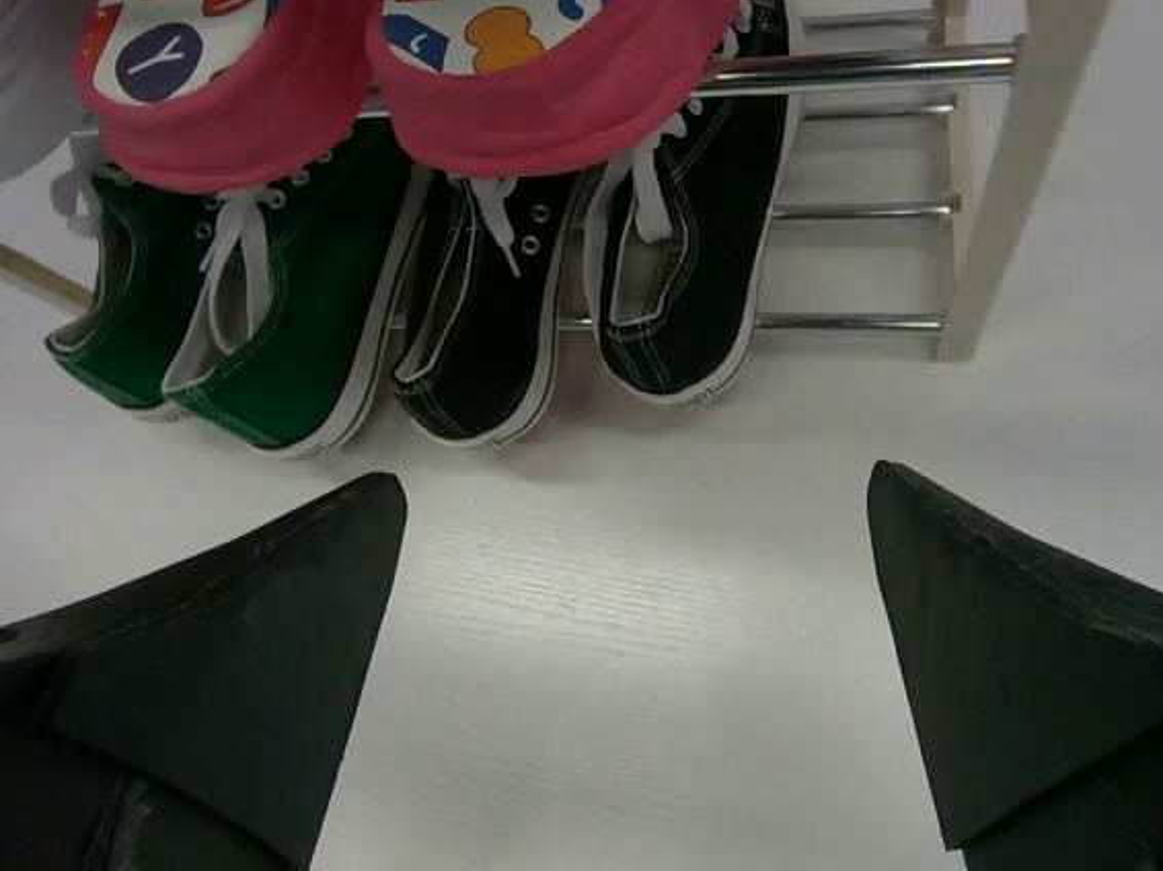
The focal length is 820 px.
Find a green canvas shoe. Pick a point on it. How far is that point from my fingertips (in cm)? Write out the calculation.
Where the fingertips would meet: at (632, 488), depth ≈ 14.9 cm
Green canvas shoe: at (280, 356), depth ≈ 34.9 cm
Ahead = object depth - fingertip depth = 34.9 - 14.9 = 20.0 cm
Right of the fingertips ≈ -15.9 cm
Down from the fingertips ≈ -3.1 cm
Distance = sqrt(ahead^2 + right^2 + down^2) = sqrt(20.0^2 + (-15.9)^2 + (-3.1)^2) = 25.7 cm
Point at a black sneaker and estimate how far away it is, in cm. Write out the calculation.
Pixel: (473, 379)
Opposite edges: (416, 281), (556, 314)
Size in pixels = sqrt((556 - 416)^2 + (314 - 281)^2) = 144 px
Real size ≈ 6.3 cm
Depth = focal length * real size / size in pixels = 820 * 6.3 / 144 = 35.9 cm
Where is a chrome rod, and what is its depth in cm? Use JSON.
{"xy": [933, 64], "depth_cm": 20.8}
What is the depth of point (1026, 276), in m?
0.381
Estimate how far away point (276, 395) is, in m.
0.346
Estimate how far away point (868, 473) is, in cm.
36.3
